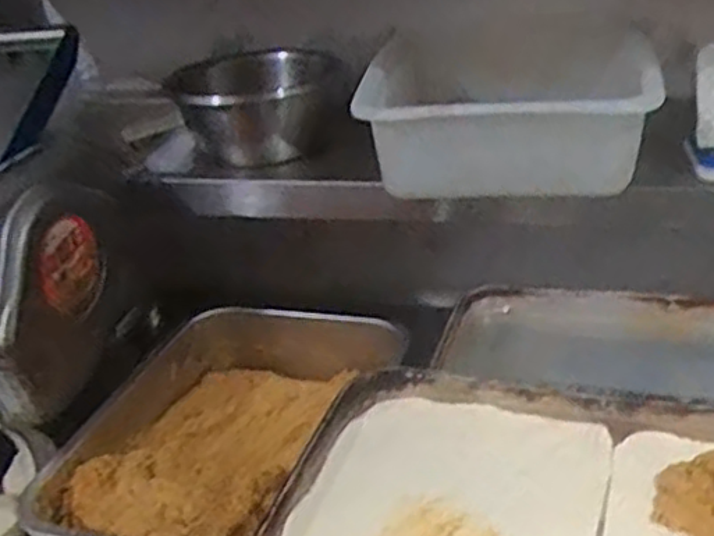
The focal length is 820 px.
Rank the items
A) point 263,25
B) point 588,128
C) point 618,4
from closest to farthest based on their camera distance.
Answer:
point 588,128 → point 618,4 → point 263,25

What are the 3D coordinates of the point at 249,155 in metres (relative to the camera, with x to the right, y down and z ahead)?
(-0.120, -0.126, 0.923)

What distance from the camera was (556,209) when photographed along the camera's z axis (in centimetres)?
96.2

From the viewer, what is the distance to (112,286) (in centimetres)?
88.6

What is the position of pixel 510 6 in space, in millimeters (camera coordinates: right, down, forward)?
(184, -314, 983)

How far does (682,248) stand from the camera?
1029mm

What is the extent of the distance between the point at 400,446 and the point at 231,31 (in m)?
0.72

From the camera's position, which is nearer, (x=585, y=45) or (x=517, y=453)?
(x=517, y=453)

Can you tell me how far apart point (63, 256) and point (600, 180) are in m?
0.49

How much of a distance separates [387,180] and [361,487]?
0.32m

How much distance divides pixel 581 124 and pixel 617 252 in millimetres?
367

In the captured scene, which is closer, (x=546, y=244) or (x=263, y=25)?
(x=546, y=244)

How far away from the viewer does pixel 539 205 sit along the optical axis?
0.95 metres

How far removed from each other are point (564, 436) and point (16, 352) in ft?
1.52

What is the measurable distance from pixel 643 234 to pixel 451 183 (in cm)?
39.1

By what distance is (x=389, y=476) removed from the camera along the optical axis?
570 mm

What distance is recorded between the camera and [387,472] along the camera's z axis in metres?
0.57

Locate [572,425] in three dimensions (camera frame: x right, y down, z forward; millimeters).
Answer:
(158, 115, 595)

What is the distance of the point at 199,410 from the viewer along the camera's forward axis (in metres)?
0.86

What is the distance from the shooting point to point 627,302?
0.76m

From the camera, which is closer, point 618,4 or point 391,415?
point 391,415

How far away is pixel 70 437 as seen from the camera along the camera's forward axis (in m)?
0.76

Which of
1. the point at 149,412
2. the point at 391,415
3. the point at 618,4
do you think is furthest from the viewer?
the point at 618,4
